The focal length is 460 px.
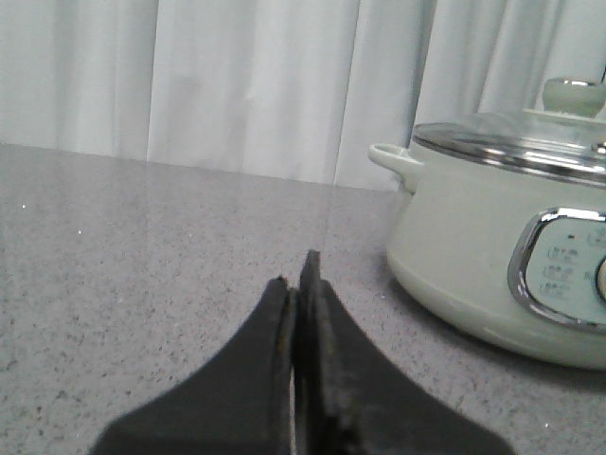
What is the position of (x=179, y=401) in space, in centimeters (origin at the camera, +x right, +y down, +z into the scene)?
(-1.7, 2.7, 6.4)

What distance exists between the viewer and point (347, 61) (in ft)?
2.40

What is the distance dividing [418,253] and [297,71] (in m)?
0.47

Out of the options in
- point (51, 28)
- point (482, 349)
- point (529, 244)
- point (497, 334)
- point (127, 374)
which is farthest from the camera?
point (51, 28)

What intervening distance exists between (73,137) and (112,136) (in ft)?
0.21

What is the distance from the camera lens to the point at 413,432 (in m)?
0.06

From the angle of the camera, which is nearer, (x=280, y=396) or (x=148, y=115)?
(x=280, y=396)

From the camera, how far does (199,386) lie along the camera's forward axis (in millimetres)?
70

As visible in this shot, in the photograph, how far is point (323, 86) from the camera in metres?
0.74

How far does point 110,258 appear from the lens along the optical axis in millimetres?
409

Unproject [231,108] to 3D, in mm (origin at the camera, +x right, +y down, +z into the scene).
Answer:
(-118, -159, 756)

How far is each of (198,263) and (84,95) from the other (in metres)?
0.47

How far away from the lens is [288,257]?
0.46 meters

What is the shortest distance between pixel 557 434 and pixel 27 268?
1.263ft

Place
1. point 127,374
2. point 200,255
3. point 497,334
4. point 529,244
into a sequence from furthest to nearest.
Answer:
point 200,255, point 497,334, point 529,244, point 127,374

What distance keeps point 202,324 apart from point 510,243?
21.4 centimetres

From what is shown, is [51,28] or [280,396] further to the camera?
[51,28]

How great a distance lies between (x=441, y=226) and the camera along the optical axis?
0.34 m

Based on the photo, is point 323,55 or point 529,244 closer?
point 529,244

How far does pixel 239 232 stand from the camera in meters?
0.51

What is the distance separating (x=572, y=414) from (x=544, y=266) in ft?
0.29

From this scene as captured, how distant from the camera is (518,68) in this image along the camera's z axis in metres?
0.74

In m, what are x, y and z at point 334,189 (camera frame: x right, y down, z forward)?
(0.051, -0.029, 0.769)
